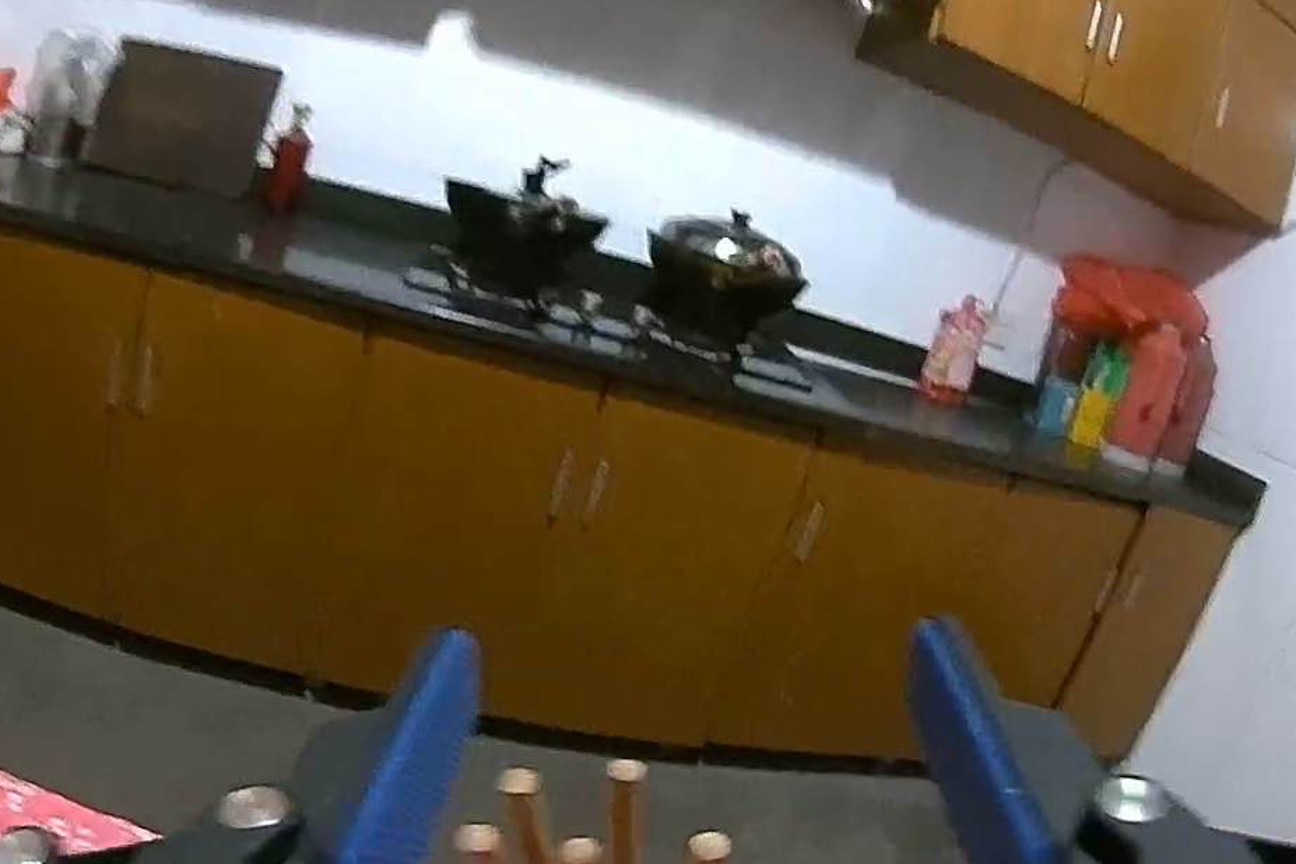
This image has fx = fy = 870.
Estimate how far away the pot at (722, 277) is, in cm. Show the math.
True size ~ 26.1 cm
Edges: (664, 224), (761, 321)
Size in the image = sqrt((761 - 664)**2 + (321 - 224)**2) = 137 px
Distance from the camera = focal length * true size / size in the image = 870 * 26.1 / 137 = 165.7 cm
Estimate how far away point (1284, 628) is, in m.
1.605
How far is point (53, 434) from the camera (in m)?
1.170
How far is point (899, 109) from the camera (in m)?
1.931
